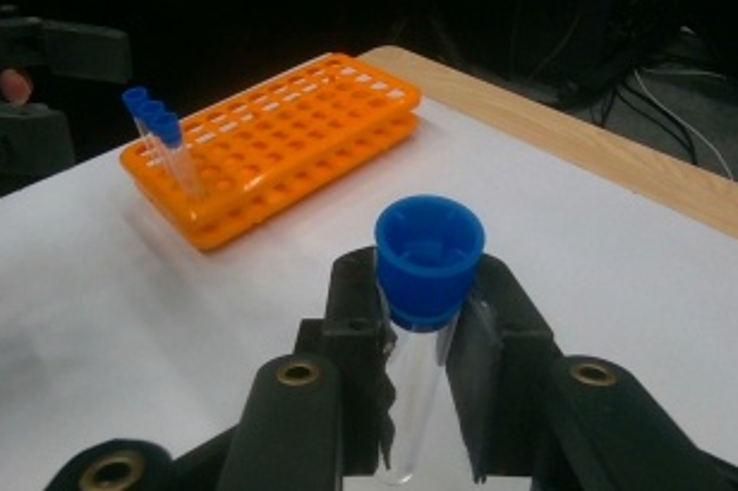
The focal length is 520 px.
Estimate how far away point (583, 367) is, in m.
0.072
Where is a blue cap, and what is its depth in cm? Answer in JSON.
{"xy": [430, 231], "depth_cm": 8.8}
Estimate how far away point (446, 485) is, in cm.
27.2
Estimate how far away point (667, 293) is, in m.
0.346
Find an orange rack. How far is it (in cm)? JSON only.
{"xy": [283, 137], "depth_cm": 43.2}
